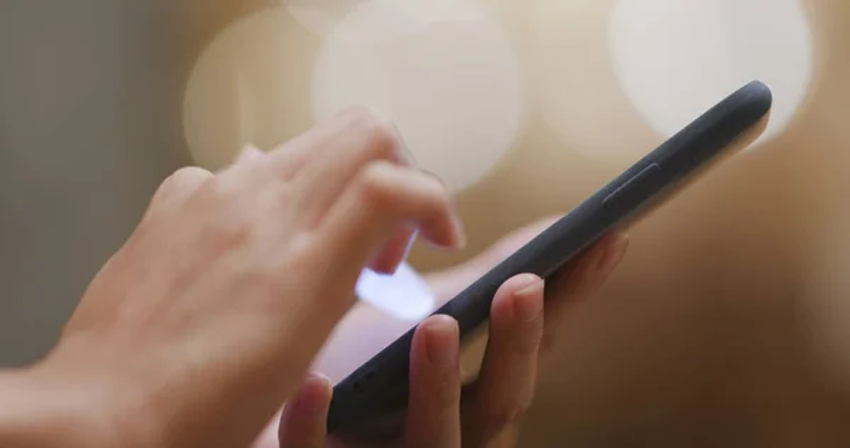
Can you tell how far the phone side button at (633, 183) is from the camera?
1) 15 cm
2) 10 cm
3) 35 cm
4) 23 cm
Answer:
3
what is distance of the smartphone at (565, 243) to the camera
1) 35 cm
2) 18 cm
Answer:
1
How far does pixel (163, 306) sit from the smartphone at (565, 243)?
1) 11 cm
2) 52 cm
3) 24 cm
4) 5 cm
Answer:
1
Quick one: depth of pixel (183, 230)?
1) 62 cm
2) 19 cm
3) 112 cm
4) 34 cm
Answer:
4
